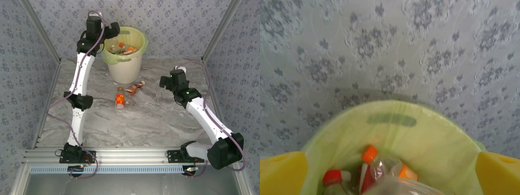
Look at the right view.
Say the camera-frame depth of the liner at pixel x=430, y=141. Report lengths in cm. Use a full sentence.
The depth of the liner at pixel x=430, y=141 is 30.2 cm.

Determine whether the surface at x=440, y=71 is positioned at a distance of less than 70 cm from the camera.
Yes.

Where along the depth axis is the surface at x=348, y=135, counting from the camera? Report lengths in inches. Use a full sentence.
The surface at x=348, y=135 lies at roughly 10.1 in from the camera.

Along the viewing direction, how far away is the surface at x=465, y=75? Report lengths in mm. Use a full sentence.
Looking through the camera, the surface at x=465, y=75 is about 305 mm away.

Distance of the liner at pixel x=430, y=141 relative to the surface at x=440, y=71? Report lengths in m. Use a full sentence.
The vector from the surface at x=440, y=71 to the liner at pixel x=430, y=141 has a length of 0.123 m.

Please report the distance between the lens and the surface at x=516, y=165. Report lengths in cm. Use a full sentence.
The surface at x=516, y=165 lies at roughly 7.2 cm from the camera.

